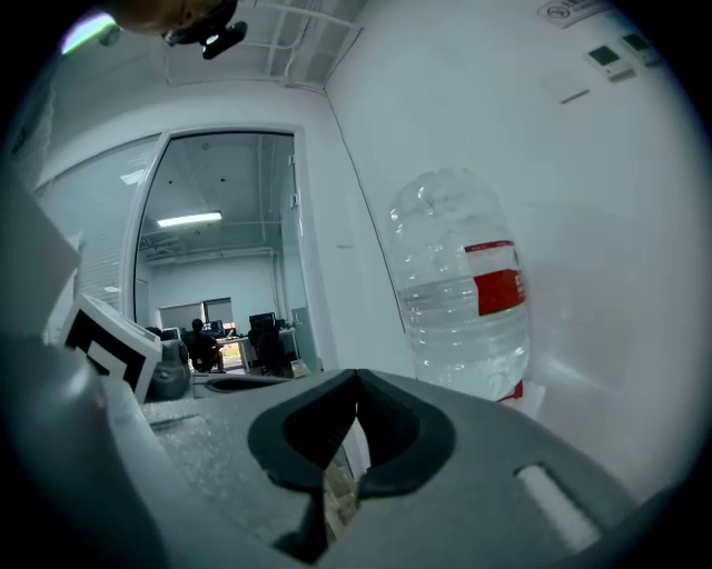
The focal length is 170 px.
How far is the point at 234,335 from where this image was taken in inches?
136.57

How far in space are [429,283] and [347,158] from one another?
1.006 meters

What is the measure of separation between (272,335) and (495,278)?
337.1cm

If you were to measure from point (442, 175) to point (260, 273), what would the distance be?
4.598 m

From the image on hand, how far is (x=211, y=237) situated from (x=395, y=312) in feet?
15.330

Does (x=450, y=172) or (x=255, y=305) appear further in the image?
(x=255, y=305)

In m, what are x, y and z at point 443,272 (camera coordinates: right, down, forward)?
(0.136, -0.018, 0.246)

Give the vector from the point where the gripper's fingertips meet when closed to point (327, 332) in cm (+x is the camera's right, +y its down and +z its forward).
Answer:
(-13.5, 18.7, 69.6)

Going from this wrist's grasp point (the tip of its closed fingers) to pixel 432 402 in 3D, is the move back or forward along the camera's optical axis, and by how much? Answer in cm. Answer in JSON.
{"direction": "back", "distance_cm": 4.7}

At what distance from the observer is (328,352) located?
78.9cm

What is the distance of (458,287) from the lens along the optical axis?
0.748ft

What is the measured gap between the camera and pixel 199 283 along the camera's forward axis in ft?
11.288

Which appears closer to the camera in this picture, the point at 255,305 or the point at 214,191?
the point at 214,191

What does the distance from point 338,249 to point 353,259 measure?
0.096 meters

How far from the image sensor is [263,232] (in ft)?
11.839

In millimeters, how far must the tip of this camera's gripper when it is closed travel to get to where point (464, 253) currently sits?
228

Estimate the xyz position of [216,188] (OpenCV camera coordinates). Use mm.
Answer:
(-2570, -1766, 2293)

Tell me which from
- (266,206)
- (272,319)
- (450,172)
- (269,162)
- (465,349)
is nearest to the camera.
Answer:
(465,349)

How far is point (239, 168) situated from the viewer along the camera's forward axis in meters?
2.149

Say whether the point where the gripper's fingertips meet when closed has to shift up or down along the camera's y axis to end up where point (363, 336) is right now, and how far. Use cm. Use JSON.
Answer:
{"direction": "down", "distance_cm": 21.8}

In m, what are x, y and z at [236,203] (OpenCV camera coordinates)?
(-2.407, -1.617, 2.754)

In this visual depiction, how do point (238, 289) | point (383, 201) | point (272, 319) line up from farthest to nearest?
point (238, 289)
point (272, 319)
point (383, 201)

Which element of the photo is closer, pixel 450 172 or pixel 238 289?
pixel 450 172

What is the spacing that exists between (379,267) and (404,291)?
1.434ft

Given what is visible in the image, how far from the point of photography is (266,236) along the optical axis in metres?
3.725

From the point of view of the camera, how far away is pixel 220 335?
127.05 inches

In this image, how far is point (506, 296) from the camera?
20.4 cm
